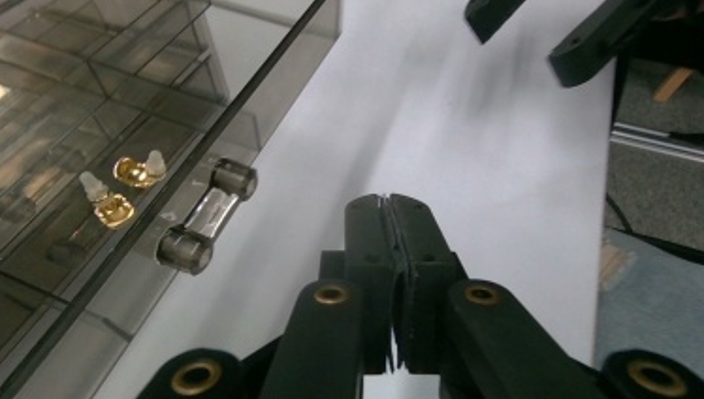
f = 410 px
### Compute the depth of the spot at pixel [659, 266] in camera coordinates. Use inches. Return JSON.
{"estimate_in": 10.6}

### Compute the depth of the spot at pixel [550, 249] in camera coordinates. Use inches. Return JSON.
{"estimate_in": 7.9}

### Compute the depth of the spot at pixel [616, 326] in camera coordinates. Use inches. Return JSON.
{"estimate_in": 9.7}

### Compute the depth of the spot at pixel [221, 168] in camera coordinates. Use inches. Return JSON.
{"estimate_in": 4.7}

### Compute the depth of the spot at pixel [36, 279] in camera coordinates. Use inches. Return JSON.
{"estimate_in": 6.6}

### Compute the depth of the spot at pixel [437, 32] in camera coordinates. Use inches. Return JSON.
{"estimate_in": 11.9}

